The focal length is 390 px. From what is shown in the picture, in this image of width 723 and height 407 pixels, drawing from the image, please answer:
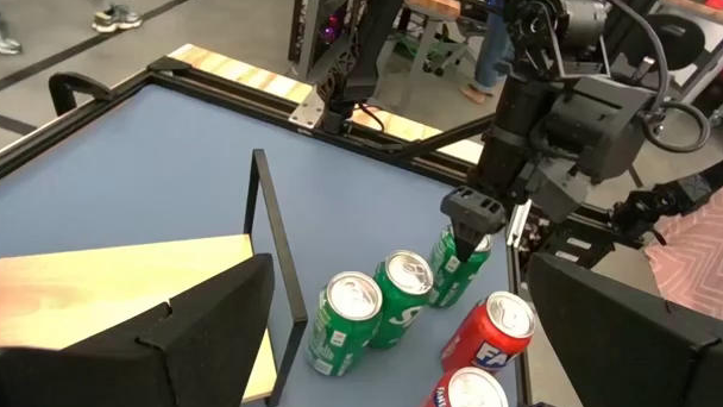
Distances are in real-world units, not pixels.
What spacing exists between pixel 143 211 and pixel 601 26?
0.589 metres

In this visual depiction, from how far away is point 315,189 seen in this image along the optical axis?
65.4 cm

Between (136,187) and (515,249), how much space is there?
0.608 m

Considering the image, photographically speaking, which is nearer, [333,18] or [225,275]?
[225,275]

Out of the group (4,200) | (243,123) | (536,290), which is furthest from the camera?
(243,123)

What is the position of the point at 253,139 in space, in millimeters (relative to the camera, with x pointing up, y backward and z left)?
(117, -711, 198)

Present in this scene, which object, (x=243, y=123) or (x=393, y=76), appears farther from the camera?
(x=393, y=76)

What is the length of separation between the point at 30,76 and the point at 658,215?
259.4cm

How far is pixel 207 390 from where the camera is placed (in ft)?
0.237

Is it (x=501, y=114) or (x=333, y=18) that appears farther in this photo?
(x=333, y=18)

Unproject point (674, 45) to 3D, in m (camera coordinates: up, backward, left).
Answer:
(0.922, -2.202, -1.834)

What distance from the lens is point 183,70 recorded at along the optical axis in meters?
0.767

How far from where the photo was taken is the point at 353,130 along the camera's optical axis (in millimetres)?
769

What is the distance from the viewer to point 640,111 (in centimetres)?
33.6

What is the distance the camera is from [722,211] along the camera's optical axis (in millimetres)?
2013

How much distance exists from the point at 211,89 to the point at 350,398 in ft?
2.016

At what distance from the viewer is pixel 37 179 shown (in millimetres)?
528

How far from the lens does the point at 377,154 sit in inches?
29.36

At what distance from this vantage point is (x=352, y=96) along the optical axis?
26.86 inches

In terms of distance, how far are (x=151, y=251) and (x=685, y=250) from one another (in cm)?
263.2

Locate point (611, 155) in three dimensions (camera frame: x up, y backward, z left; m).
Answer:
(0.044, -0.344, -0.228)

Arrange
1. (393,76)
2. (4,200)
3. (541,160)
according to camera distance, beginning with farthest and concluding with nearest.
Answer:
(393,76) → (4,200) → (541,160)

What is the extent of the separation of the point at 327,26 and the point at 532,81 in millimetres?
2342
